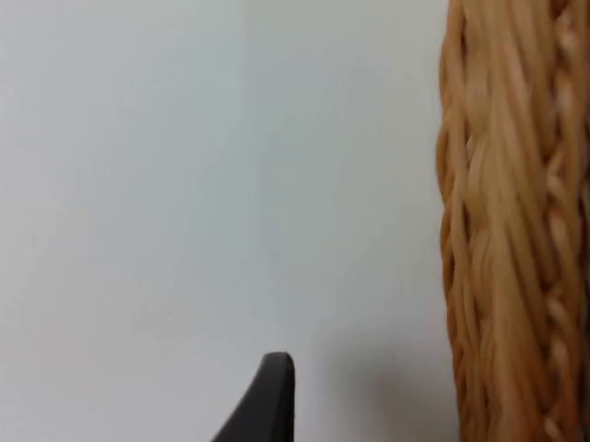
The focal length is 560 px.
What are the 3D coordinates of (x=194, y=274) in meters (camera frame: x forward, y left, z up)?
(0.154, 0.028, -0.012)

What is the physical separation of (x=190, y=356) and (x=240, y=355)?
0.01m

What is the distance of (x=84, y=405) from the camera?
159 mm

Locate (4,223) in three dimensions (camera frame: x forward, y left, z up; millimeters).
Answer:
(150, 77, 2)

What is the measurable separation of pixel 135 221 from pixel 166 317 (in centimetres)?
2.8

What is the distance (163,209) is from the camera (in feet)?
0.49

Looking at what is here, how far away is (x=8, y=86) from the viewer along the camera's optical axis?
5.78 inches

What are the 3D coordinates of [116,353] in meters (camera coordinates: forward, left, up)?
(0.160, 0.051, -0.034)

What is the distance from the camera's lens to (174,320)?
155 mm

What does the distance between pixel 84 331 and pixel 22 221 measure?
0.03 m

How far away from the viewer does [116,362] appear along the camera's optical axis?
0.526 feet

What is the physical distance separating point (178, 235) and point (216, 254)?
1.1 cm

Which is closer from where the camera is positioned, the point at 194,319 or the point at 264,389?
the point at 264,389

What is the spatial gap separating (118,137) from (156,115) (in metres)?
0.02

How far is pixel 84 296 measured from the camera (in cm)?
15.7

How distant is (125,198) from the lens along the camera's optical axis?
15.7cm

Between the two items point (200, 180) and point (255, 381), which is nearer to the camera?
point (255, 381)

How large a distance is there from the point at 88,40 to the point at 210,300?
7.6cm

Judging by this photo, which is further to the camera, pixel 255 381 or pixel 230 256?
pixel 230 256

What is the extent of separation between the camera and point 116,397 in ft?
0.53

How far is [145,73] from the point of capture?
152 millimetres
